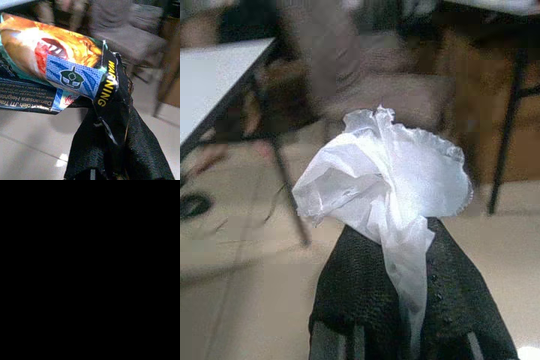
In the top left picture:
> What depth does the camera see the dark snack wrapper at pixel 50,71 at in metres? Leave out the unit.
0.063
> What depth does the camera see point 34,147 at in metres? Leave out the unit.
0.902
> What depth does the camera see point 53,76 at in metres? Leave out the unit.
0.064
> What depth does the camera see point 139,138 at in metres? Leave out the unit.
0.061
